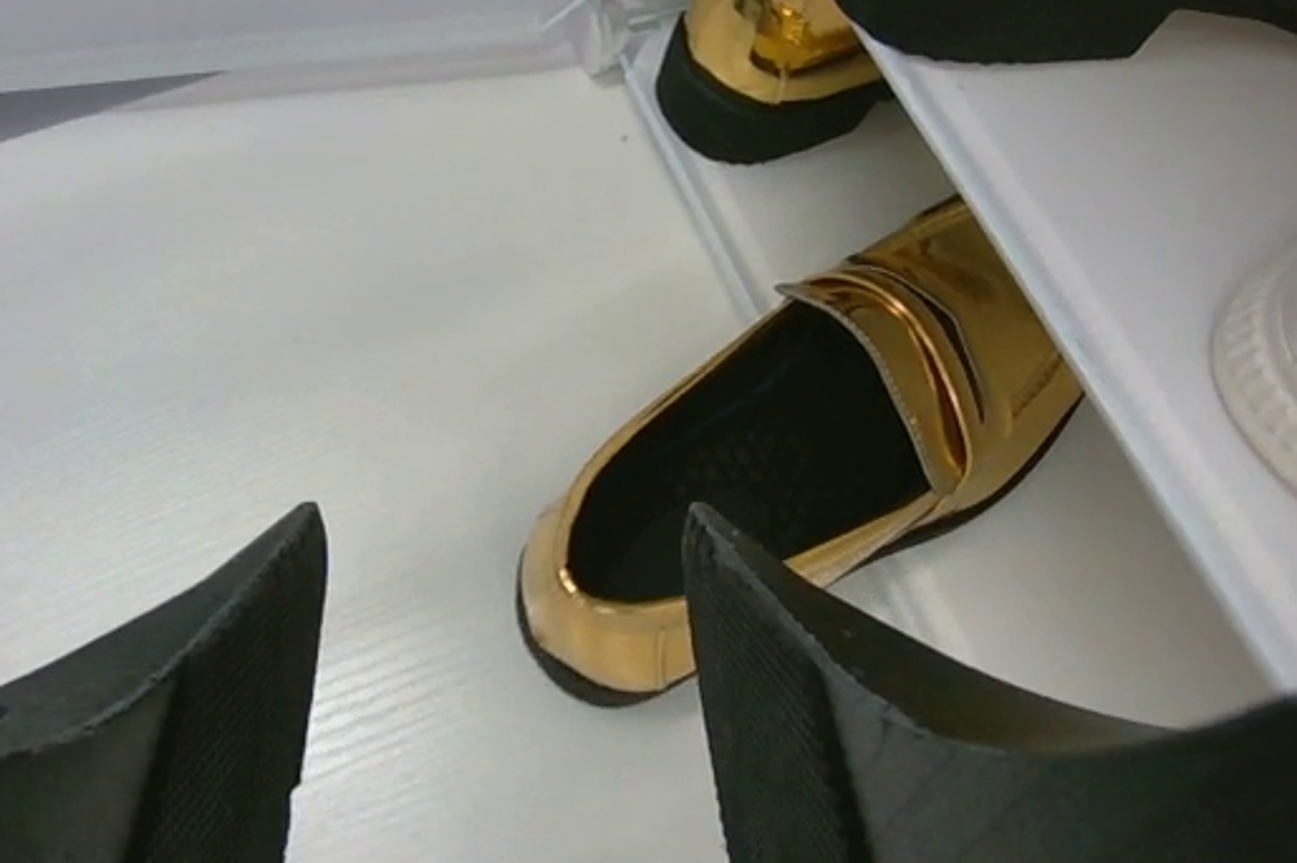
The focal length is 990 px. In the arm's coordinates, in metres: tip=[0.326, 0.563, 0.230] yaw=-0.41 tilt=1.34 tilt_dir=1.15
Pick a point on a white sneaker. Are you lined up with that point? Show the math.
White sneaker: pixel (1273, 329)
Going straight down, the gripper lands at: (481, 738)
Error right in the picture ~ 0.174 m
Error up in the picture ~ 0.061 m
Picture right, in the arm's axes = (cos(yaw), sin(yaw)) = (cos(-0.41), sin(-0.41)) = (0.917, -0.399)
Picture up, in the arm's axes = (-sin(yaw), cos(yaw)) = (0.399, 0.917)
Move = error right * picture right + error up * picture up = 0.174 * (0.917, -0.399) + 0.061 * (0.399, 0.917) = (0.184, -0.013) m
Target = tip + move = (0.326, 0.563) + (0.184, -0.013) = (0.510, 0.550) m
Distance to move = sqrt(0.184**2 + (-0.013)**2) = 0.184 m
Lined up (within 0.02 m)? 0.184 >= 0.02, so no
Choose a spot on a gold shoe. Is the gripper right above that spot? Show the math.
Gold shoe: pixel (881, 445)
Going straight down, the gripper lands at: (481, 738)
Error right in the picture ~ 0.129 m
Error up in the picture ~ 0.081 m
Picture right, in the arm's axes = (cos(yaw), sin(yaw)) = (cos(-0.41), sin(-0.41)) = (0.917, -0.399)
Picture up, in the arm's axes = (-sin(yaw), cos(yaw)) = (0.399, 0.917)
Move = error right * picture right + error up * picture up = 0.129 * (0.917, -0.399) + 0.081 * (0.399, 0.917) = (0.151, 0.023) m
Target = tip + move = (0.326, 0.563) + (0.151, 0.023) = (0.477, 0.586) m
Distance to move = sqrt(0.151**2 + 0.023**2) = 0.153 m
Lined up (within 0.02 m)? 0.153 >= 0.02, so no
